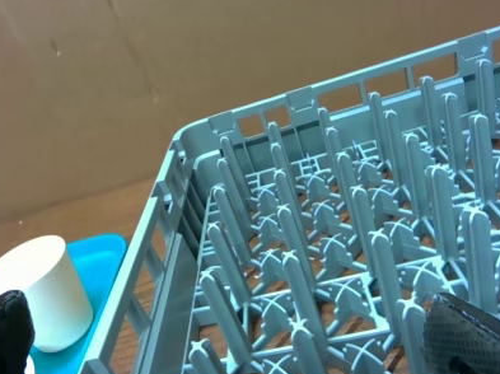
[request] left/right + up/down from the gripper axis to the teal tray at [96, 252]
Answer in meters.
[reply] It's 0.161 meters to the left and 0.236 meters down in the gripper's frame.
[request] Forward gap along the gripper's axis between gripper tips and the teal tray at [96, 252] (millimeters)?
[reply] It's 336 millimeters.
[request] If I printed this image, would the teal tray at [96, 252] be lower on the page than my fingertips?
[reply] No.
